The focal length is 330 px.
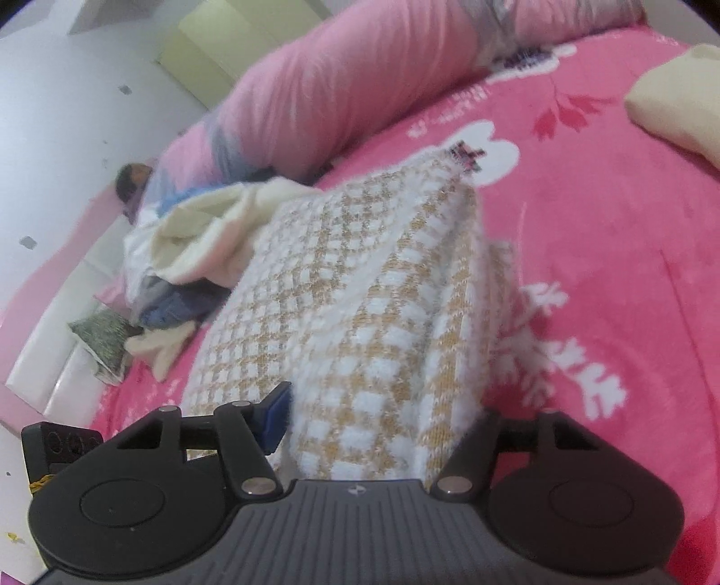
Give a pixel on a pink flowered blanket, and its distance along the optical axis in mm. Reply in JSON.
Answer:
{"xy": [585, 216], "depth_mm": 247}

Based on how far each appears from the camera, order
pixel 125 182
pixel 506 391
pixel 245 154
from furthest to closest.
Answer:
pixel 125 182 > pixel 245 154 > pixel 506 391

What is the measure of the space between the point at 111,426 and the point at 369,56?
112.3 centimetres

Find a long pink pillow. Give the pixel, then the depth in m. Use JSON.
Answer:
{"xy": [342, 90], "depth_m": 0.561}

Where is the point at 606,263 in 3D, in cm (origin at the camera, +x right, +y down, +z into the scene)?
(18.9, -3.8, 21.0)

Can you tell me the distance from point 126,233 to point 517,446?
1.629m

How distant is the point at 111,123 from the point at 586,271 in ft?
7.109

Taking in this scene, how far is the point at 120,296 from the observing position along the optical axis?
0.798m

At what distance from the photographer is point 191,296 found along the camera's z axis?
67.1 centimetres

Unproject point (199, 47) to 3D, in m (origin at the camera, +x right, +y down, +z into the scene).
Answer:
(-1.066, -1.727, 1.491)

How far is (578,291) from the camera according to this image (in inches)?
8.46

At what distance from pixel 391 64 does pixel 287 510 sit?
2.286 feet

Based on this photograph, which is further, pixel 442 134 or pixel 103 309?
pixel 103 309

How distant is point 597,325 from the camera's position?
0.190 m

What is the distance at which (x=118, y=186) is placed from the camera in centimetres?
119.9

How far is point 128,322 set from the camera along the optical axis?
931 mm

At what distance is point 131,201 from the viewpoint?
1.210m

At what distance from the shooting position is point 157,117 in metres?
1.550

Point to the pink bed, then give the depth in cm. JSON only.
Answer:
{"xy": [608, 252], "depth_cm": 21.3}

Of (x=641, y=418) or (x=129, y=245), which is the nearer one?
(x=641, y=418)
